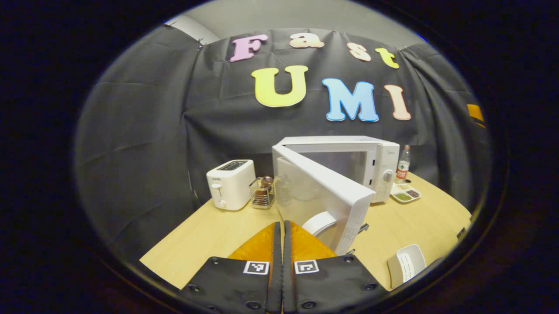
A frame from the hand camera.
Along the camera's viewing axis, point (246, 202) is 54.4 cm out.
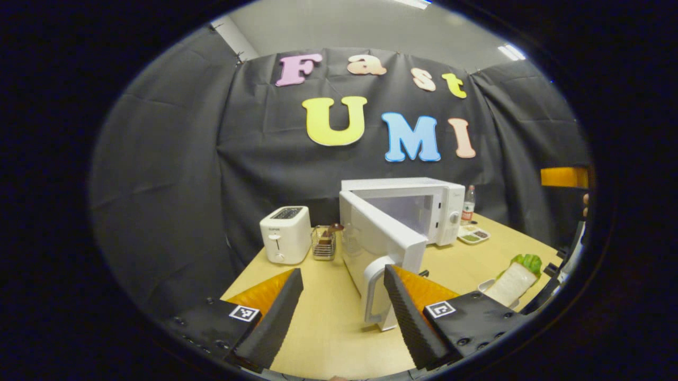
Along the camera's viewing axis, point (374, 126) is 83.7 cm out.
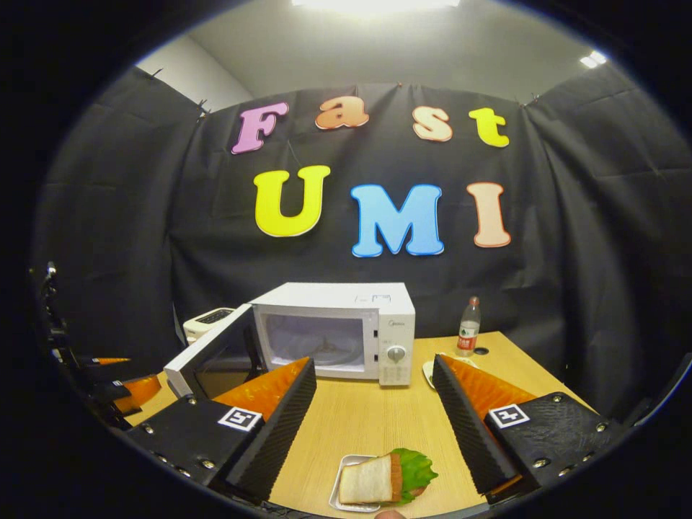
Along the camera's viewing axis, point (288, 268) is 85.6 cm out.
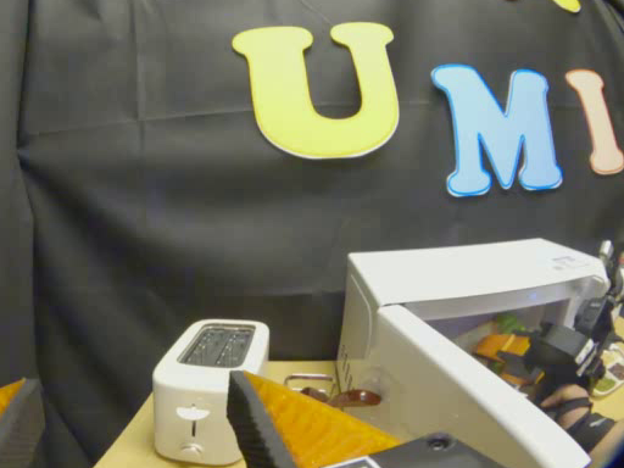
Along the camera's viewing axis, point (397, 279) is 55.9 cm out.
